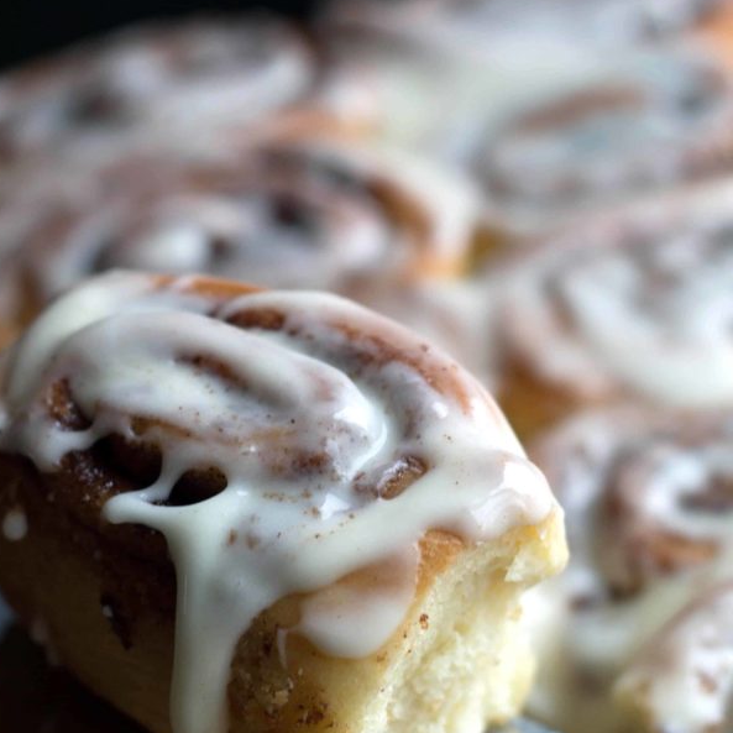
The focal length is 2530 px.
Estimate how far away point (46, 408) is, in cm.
35.4
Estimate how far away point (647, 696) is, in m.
0.376
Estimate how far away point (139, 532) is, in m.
0.339
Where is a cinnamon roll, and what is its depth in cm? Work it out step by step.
Pixel: (265, 539)
Opposite edges: (20, 341), (495, 721)
Size in pixels = √((495 - 20)² + (721 - 341)²) = 608 px
Physical size ≈ 8.2 cm
Depth = focal length × physical size / size in pixels = 2530 × 8.2 / 608 = 34.1 cm
